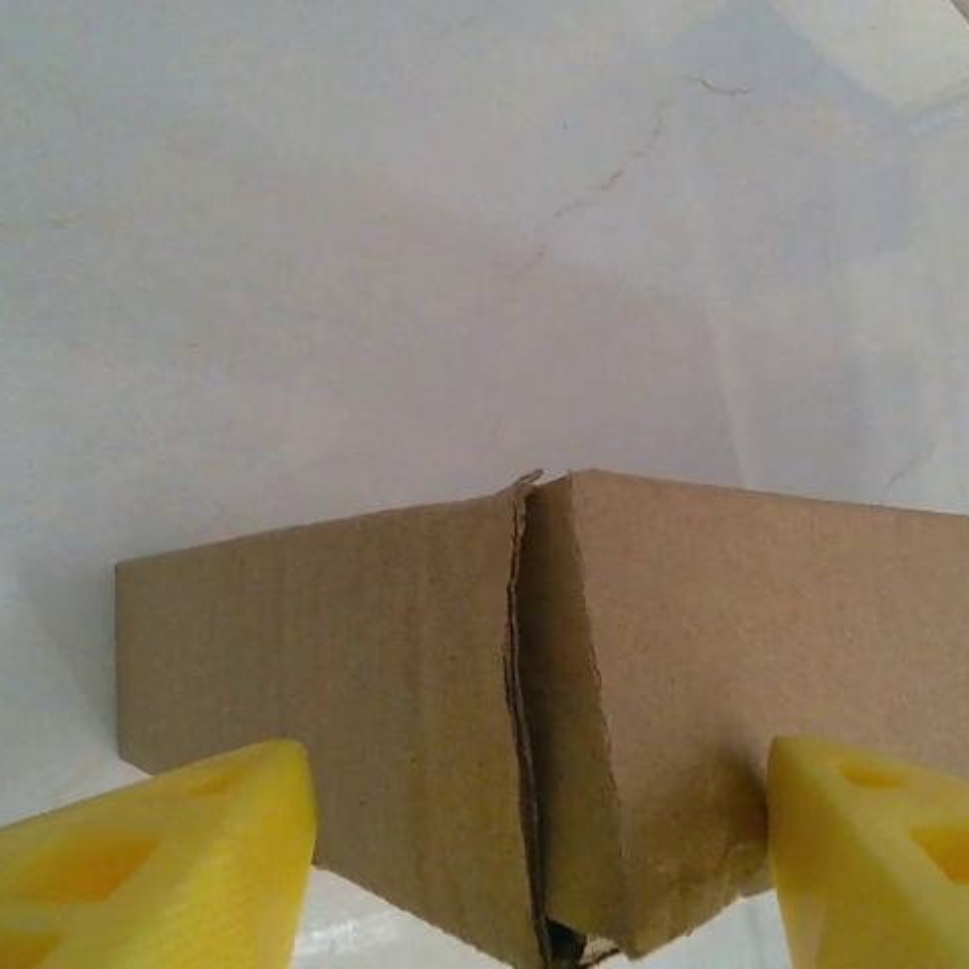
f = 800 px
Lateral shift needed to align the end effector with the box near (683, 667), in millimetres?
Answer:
17 mm right
